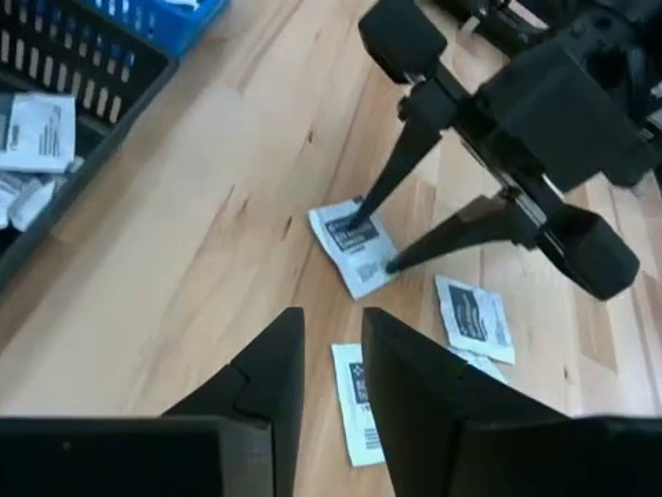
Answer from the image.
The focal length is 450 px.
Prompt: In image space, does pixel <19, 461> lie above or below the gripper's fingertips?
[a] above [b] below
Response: b

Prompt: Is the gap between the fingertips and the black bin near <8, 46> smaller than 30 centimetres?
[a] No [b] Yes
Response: b

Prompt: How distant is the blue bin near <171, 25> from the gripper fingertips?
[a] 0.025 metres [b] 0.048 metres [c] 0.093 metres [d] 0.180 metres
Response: d

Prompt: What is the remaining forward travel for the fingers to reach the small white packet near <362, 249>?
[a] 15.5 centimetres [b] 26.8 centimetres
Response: a

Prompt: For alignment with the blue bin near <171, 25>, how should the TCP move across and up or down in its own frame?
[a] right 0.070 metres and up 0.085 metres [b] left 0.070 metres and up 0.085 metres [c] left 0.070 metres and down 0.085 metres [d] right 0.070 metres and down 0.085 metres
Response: b

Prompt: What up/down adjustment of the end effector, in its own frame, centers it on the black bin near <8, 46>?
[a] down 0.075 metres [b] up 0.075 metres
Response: b

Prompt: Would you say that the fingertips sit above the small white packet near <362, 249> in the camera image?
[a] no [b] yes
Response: a

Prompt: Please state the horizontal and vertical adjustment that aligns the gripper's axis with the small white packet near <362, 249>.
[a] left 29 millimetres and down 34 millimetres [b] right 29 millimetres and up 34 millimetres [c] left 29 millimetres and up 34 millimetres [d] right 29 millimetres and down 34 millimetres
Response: d

